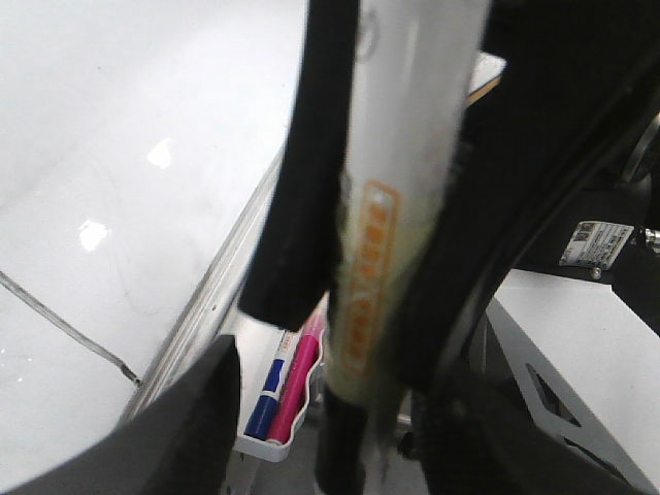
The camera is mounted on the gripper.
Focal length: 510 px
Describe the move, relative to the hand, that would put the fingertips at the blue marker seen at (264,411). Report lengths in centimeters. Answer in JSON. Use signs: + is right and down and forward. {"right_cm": -4.7, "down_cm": 19.6, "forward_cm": 21.8}
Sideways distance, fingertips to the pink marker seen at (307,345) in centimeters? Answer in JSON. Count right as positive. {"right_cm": -1.6}
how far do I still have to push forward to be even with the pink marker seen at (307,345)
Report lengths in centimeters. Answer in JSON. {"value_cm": 27.5}
